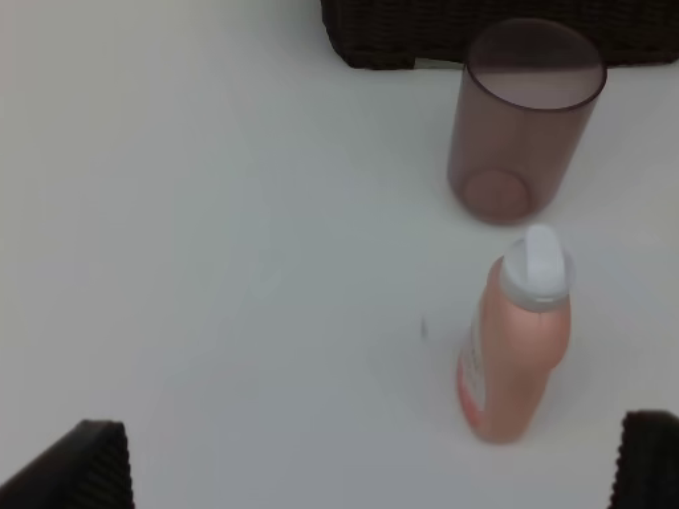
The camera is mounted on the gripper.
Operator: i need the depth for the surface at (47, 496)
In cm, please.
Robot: About 9.6 cm.
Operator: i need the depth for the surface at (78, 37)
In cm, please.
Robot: About 54.0 cm.
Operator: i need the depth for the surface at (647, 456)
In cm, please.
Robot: About 11.0 cm.
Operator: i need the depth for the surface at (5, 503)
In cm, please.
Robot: About 9.5 cm.
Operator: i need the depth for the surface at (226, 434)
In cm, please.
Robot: About 39.1 cm.
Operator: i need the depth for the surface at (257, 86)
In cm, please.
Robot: About 52.1 cm.
